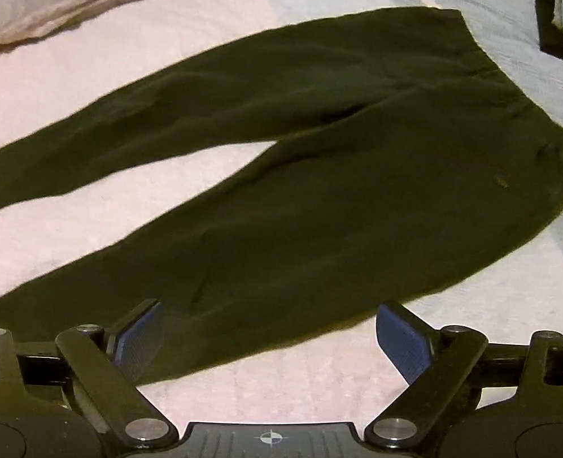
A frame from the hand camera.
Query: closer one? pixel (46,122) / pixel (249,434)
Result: pixel (249,434)
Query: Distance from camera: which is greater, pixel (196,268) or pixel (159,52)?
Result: pixel (159,52)
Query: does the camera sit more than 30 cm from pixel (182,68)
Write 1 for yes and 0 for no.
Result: 1
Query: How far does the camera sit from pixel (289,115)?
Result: approx. 49.9 cm
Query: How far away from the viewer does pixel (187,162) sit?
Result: approx. 51.1 cm
